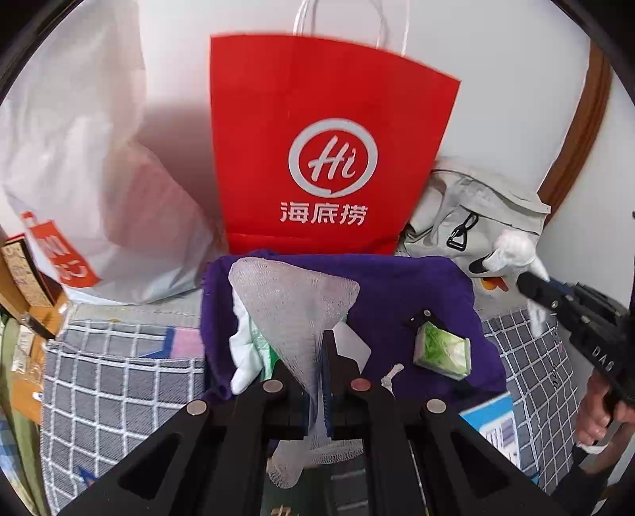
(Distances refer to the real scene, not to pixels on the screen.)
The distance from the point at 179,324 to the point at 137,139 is 8.0 in.
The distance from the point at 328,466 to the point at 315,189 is 10.8 in.
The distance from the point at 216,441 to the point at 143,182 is 8.0 in.
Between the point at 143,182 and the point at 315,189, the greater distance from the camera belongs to the point at 315,189.
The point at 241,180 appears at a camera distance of 8.6 in.
